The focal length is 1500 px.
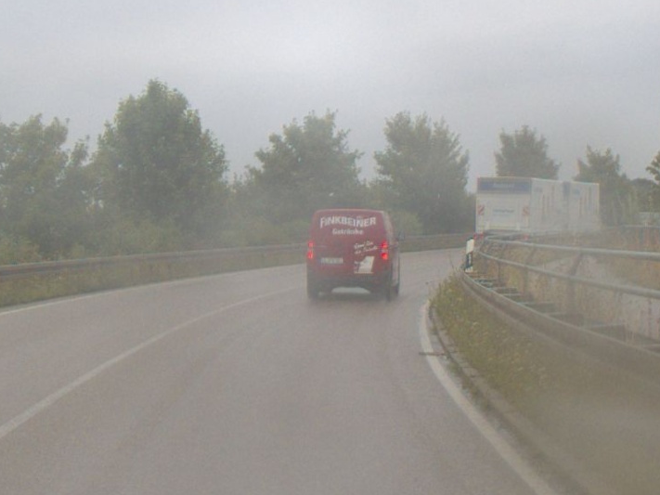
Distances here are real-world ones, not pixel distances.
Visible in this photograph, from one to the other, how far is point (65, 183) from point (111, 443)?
33706mm

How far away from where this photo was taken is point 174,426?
11.7 metres

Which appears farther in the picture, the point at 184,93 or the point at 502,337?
the point at 184,93

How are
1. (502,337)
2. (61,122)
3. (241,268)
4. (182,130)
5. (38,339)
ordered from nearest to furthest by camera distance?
(502,337)
(38,339)
(61,122)
(241,268)
(182,130)

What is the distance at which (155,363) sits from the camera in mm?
16873

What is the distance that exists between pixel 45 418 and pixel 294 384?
364 centimetres

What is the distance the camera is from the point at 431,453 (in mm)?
10381

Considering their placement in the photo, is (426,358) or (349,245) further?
(349,245)

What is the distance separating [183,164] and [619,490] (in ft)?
159

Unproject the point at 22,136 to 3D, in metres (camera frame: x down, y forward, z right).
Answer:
(-3.16, 44.44, -9.20)

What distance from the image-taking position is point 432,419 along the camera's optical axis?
475 inches

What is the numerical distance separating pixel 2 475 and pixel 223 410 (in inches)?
148

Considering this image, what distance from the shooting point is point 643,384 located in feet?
33.4

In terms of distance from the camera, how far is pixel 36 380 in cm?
1500

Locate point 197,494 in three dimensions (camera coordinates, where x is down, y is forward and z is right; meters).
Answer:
(1.36, 8.68, -0.77)

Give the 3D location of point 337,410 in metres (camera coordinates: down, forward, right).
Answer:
(1.33, 12.91, 0.06)

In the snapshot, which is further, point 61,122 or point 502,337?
point 61,122

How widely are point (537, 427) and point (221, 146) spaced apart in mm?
47991

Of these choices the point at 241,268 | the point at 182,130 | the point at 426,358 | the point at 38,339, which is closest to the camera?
the point at 426,358

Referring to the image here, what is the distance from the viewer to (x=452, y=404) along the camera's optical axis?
535 inches

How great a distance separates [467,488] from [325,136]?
221 ft

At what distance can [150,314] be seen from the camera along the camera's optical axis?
2618cm

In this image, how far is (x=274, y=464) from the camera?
389 inches
